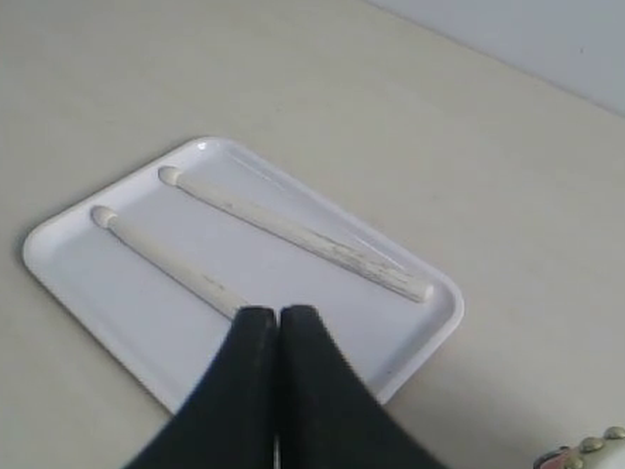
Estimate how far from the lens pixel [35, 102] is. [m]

0.587 m

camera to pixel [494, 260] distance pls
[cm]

48.9 cm

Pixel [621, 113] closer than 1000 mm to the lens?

yes

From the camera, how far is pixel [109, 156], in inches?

21.4 in

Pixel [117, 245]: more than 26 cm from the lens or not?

yes

